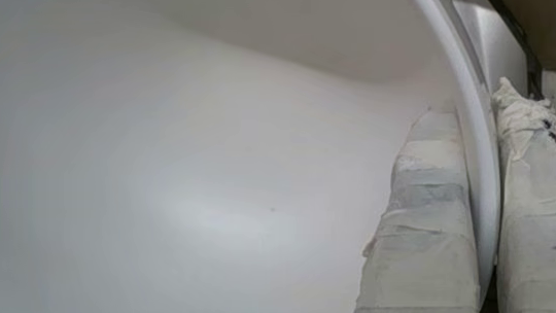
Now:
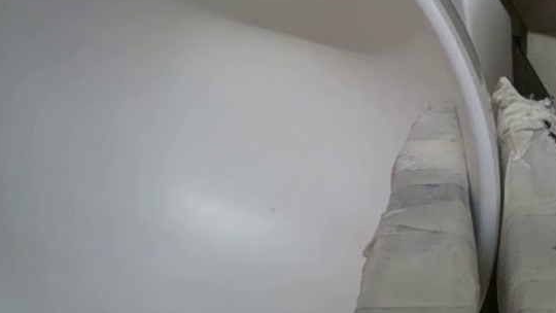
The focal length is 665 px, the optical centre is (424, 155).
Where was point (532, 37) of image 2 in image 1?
[547, 75]
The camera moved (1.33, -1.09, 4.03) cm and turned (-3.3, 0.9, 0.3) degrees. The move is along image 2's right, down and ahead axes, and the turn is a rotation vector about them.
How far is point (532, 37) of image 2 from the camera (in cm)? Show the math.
Same point in image 1: (547, 75)
Lens distortion: small
Corrected for the turn = (547, 75) rotated by (3.3, -0.9, -0.3) degrees = (537, 35)
Disparity in x = 537 - 532 = 5 px, too small to triangulate
Depth by eye ≈ 107.8 cm
